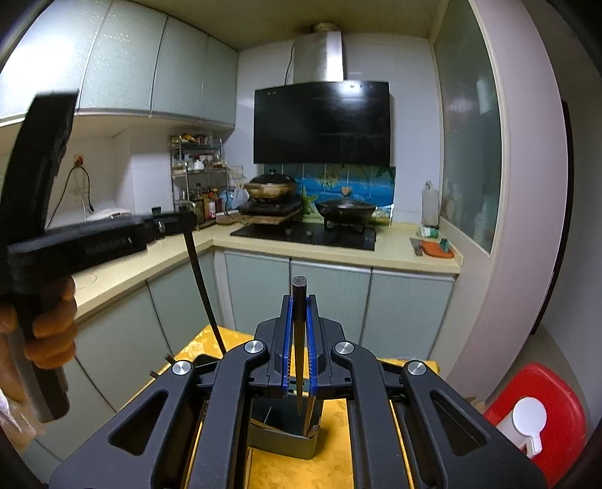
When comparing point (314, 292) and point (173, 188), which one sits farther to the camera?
point (173, 188)

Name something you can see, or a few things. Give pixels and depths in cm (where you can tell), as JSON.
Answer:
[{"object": "white bottle", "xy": [527, 418]}, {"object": "yellow cloth", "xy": [331, 466]}, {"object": "holder", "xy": [286, 436], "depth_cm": 24.2}, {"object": "spice rack", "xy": [196, 173], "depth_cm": 132.1}, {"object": "red stool", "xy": [546, 399]}, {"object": "counter", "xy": [395, 252], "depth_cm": 95.9}]

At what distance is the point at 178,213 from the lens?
16.0 cm

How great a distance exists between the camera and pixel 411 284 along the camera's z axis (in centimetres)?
89.0

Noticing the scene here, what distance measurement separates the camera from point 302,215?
5.111 feet

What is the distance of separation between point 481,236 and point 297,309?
0.835 metres

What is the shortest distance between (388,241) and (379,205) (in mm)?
352

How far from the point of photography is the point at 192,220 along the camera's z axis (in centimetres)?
17.6

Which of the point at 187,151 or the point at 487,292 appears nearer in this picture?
the point at 487,292

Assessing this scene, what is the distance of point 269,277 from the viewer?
3.630 ft

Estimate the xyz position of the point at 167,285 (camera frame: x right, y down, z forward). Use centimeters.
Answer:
(-57.3, 16.8, 88.6)

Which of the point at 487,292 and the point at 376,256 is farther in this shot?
the point at 376,256

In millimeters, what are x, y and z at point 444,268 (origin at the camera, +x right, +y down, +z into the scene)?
(595, 88, 815)

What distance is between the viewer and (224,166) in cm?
148.6

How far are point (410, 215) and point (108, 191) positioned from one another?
189.5 cm

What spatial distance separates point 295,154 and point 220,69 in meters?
0.861

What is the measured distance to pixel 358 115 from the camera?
112.2cm

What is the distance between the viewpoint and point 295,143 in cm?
129.0
